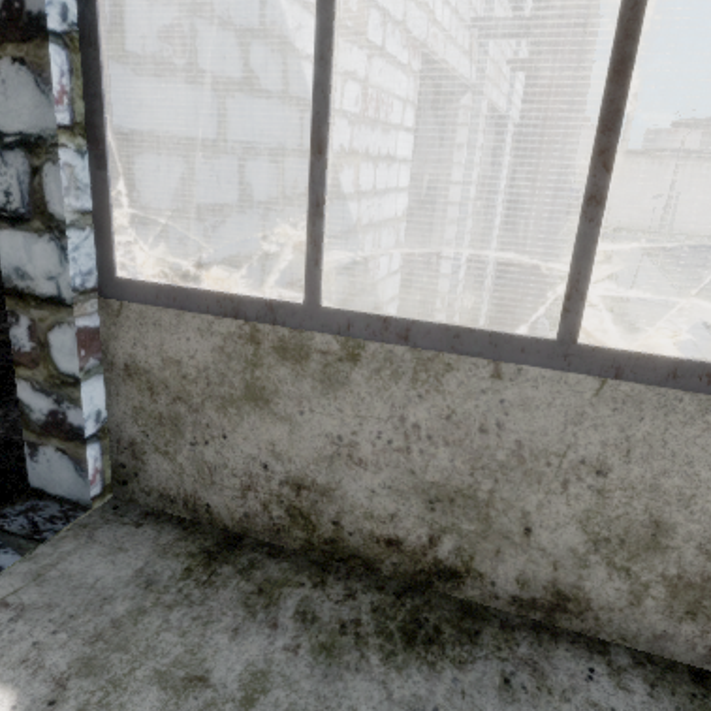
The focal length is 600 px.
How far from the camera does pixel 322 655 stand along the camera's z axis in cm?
162

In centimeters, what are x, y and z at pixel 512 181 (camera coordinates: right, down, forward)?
(194, -216, 774)

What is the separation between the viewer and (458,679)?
159 cm

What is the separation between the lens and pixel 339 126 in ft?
12.9

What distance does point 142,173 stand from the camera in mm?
2171

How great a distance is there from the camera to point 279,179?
10.6 ft

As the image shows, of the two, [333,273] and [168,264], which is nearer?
[168,264]

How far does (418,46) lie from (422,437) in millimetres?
4628

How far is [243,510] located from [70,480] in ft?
2.22

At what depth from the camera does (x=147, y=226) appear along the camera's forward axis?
224cm

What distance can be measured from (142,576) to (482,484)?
1.11 meters

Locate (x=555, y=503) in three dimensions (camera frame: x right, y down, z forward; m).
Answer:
(0.56, 0.42, 1.71)

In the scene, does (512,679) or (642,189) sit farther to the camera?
(642,189)

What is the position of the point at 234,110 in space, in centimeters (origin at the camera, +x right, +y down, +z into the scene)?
(-55, -109, 270)

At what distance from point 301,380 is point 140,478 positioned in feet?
2.69

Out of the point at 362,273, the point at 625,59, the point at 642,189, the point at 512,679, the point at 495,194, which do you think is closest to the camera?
the point at 625,59

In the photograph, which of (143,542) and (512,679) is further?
(143,542)

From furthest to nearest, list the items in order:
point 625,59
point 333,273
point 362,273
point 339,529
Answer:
point 362,273 → point 333,273 → point 339,529 → point 625,59

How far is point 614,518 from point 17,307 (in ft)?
6.56

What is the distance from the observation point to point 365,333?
69.1 inches

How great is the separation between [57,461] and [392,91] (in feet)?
12.8

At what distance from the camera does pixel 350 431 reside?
1.86 m

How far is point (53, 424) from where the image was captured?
83.5 inches
